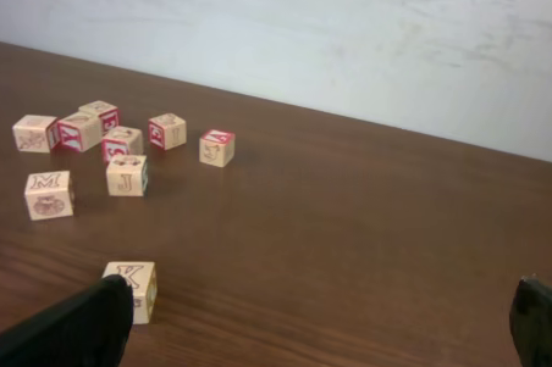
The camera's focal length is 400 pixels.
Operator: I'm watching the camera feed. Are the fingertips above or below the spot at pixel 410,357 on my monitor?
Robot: above
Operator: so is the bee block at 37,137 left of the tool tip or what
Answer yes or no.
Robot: yes
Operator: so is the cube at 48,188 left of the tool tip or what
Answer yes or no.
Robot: yes
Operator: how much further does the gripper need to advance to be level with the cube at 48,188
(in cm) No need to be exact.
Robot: 21
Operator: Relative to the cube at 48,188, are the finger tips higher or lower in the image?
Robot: lower
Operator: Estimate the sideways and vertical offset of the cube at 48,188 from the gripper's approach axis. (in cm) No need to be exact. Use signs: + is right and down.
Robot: -23, 9
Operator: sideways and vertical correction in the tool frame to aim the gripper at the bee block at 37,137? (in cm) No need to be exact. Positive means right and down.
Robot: -30, 9
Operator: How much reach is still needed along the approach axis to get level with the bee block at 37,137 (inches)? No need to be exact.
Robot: 12
